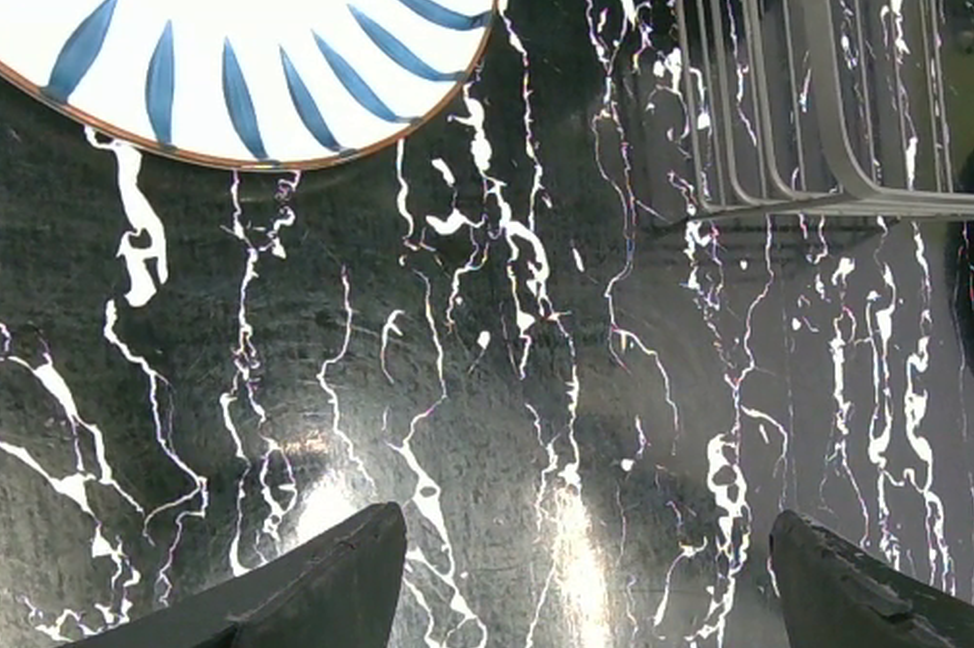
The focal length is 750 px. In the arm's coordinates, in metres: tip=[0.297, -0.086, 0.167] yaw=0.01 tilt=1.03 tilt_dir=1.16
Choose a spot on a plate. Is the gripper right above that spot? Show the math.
Plate: pixel (294, 66)
Spot straight below the gripper: (354, 492)
Gap right in the picture ≈ -0.029 m
Gap up in the picture ≈ 0.148 m
Picture right, in the arm's axes = (cos(yaw), sin(yaw)) = (cos(0.01), sin(0.01)) = (1.000, 0.010)
Picture up, in the arm's axes = (-sin(yaw), cos(yaw)) = (-0.010, 1.000)
Move = gap right * picture right + gap up * picture up = -0.029 * (1.000, 0.010) + 0.148 * (-0.010, 1.000) = (-0.030, 0.148) m
New position = tip + move = (0.297, -0.086) + (-0.030, 0.148) = (0.267, 0.062) m
Length of the move = sqrt((-0.030)^2 + 0.148^2) = 0.151 m
Lined up (within 0.02 m)? 0.151 >= 0.02, so no
